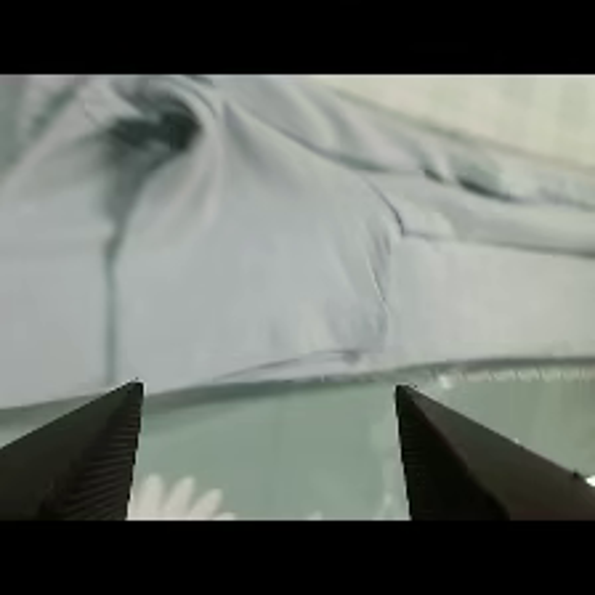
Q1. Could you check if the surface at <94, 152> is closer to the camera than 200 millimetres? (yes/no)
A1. No

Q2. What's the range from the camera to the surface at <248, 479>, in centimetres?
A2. The depth is 37.2 centimetres.

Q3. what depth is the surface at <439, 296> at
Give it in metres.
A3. Depth: 0.453 metres.

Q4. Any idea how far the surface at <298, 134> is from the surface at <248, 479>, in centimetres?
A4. The distance is about 20.2 centimetres.

